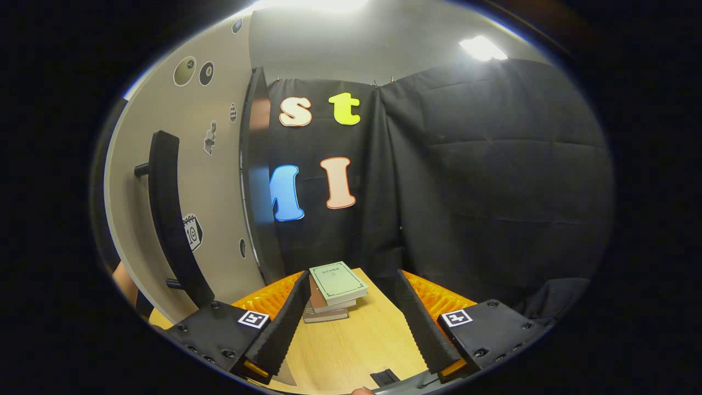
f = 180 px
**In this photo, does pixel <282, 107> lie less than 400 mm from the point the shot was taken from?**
no

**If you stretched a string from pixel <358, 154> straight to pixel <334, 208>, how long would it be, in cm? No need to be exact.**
34 cm

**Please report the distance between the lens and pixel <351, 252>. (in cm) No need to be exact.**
89 cm

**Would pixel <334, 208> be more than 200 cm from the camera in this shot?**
no

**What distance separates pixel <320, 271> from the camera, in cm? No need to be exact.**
65 cm

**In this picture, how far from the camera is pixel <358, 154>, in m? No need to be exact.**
0.88 m

